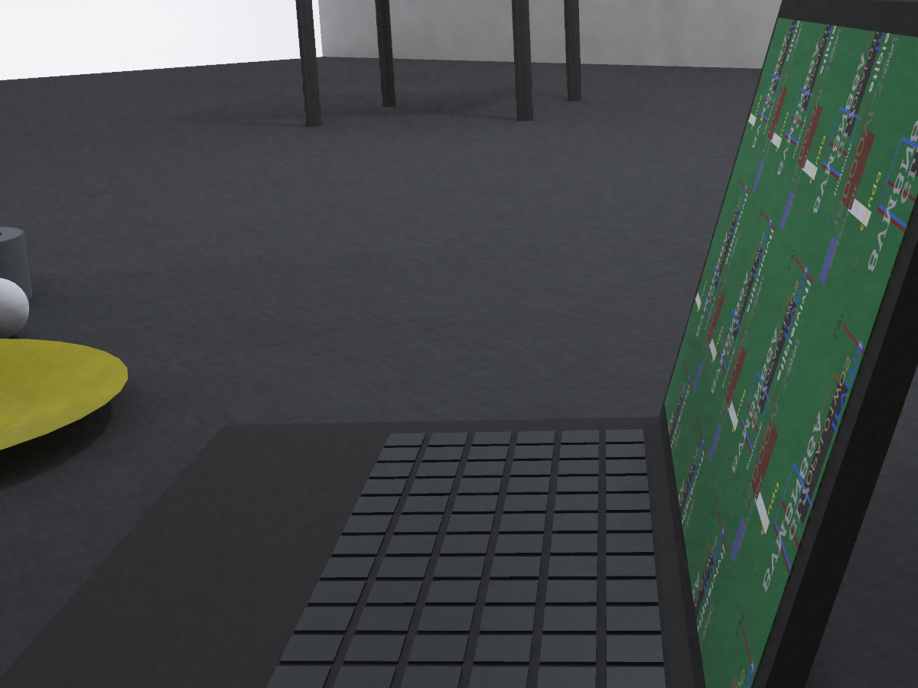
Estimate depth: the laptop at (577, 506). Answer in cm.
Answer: 48.7
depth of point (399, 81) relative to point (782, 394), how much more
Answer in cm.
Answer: 314.3
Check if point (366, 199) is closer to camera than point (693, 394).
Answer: No
